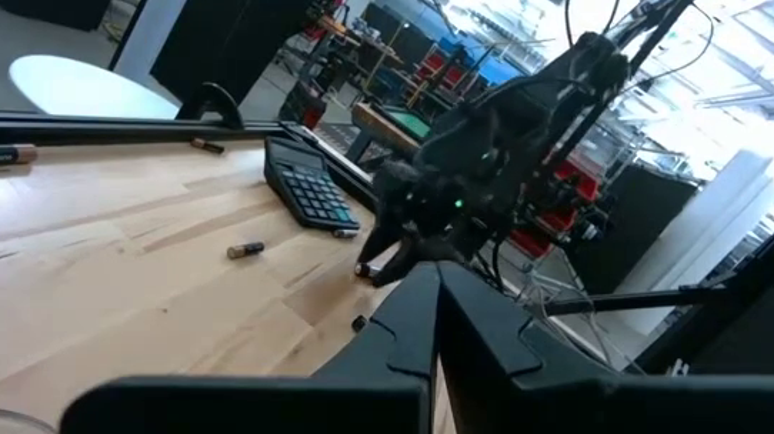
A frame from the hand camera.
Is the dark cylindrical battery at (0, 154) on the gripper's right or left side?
Left
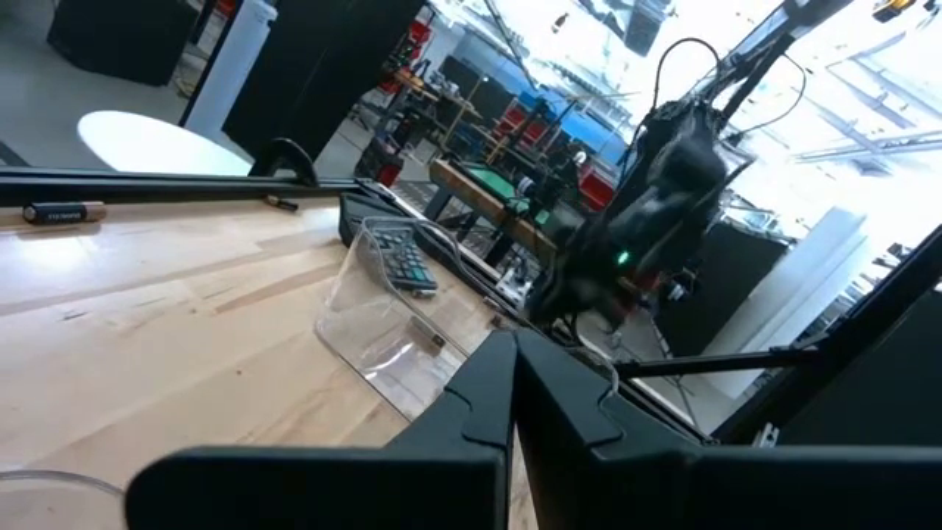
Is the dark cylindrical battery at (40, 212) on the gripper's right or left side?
Left
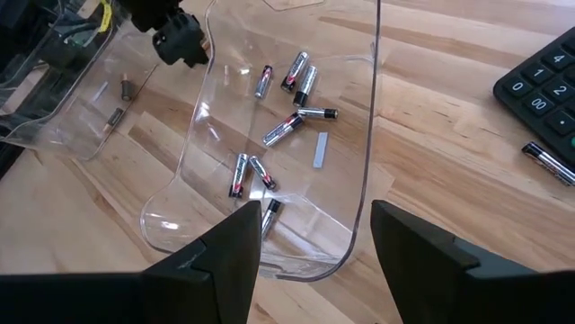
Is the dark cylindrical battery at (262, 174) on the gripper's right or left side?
Left
